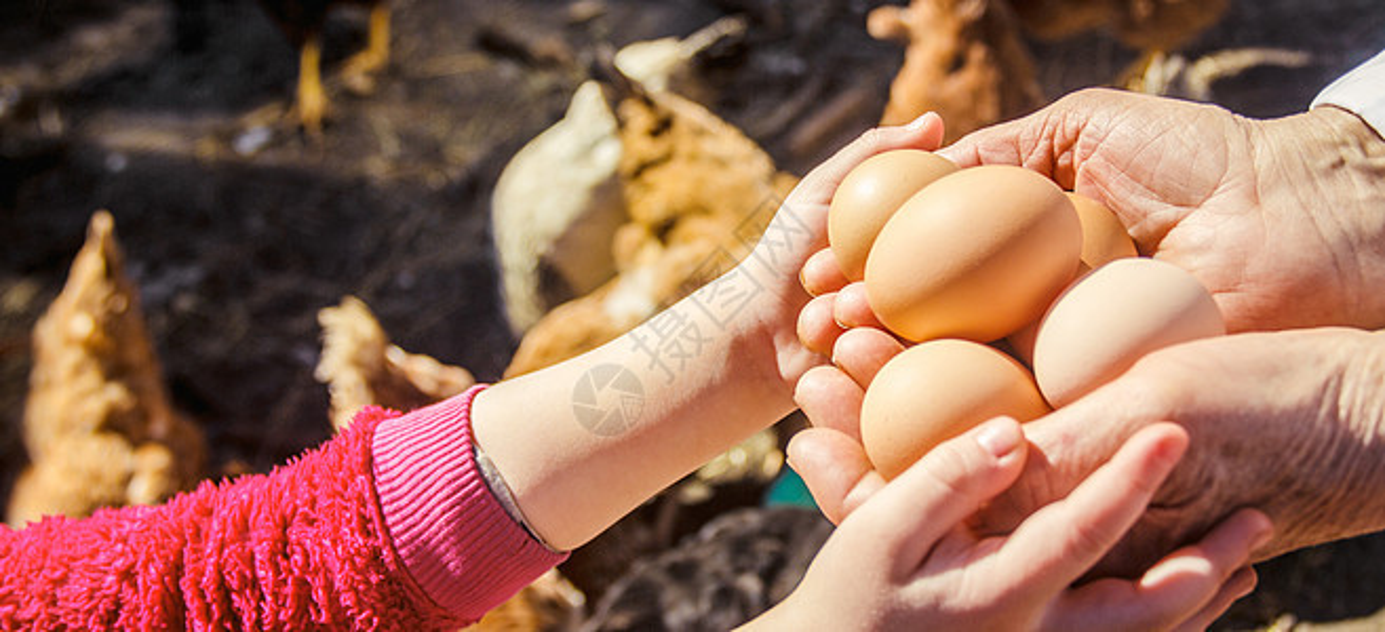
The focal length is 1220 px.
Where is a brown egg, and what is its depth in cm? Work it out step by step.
Pixel: (974, 255)
Opposite edges: (871, 302), (1074, 211)
Apparent span = √((1074 − 871)² + (302 − 211)²) = 222 px
Physical span ≈ 5.7 cm
Depth = focal length × physical span ÷ apparent span = 1220 × 5.7 ÷ 222 = 31.3 cm
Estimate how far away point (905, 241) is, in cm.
31.7
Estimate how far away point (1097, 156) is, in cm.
35.4
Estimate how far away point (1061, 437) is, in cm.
27.7
